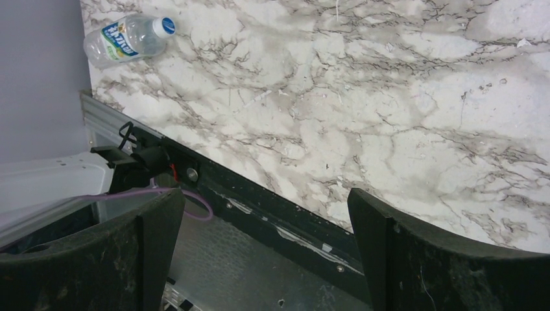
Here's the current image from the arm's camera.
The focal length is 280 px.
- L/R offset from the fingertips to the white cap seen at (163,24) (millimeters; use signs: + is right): -165
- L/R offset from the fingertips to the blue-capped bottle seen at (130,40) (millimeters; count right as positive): -223
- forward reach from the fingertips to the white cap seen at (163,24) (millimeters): 355
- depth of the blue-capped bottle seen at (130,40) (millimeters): 445
